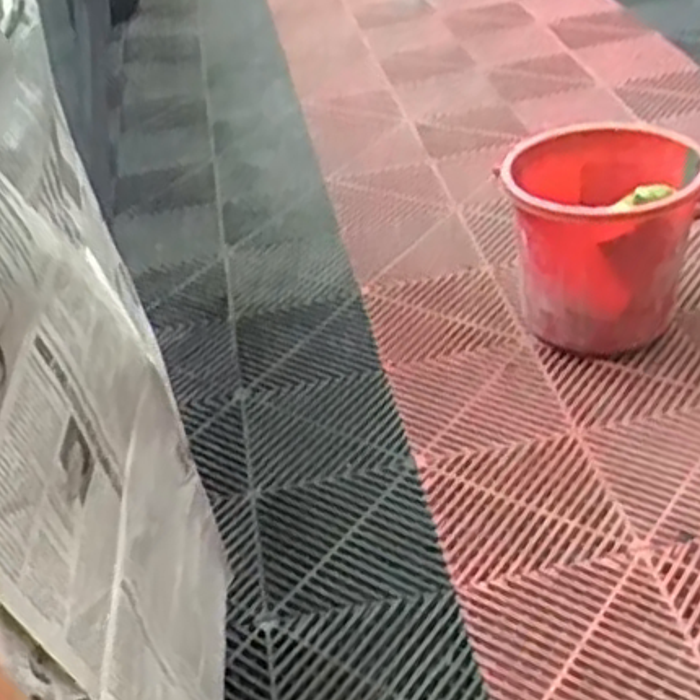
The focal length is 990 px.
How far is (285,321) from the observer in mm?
1495

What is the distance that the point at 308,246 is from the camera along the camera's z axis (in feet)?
5.467

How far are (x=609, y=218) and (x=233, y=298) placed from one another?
623 mm

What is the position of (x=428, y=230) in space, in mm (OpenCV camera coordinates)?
(132, -200, 1664)

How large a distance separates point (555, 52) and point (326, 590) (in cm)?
179.2

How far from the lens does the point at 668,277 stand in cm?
127.7

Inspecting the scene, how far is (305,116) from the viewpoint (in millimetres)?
2395

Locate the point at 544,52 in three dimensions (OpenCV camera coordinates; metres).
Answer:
(0.484, -0.740, 2.507)

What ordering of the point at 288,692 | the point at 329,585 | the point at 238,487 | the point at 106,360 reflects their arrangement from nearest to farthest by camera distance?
the point at 106,360 < the point at 288,692 < the point at 329,585 < the point at 238,487

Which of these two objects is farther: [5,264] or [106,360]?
[106,360]

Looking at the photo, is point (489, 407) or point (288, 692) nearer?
point (288, 692)

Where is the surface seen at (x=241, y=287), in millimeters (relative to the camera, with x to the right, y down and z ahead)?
(-174, -100, 1578)

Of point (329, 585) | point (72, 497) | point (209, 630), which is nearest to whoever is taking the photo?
point (72, 497)

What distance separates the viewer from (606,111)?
2049mm

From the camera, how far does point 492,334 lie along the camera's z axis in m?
1.408

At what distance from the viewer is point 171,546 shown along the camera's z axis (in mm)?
703

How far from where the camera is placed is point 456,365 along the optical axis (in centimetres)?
135.0

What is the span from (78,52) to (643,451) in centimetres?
150.3

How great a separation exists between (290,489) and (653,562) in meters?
0.418

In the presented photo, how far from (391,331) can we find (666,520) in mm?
501

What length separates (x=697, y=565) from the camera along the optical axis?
3.315ft

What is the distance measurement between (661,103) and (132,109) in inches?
49.56

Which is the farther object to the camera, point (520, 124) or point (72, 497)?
point (520, 124)
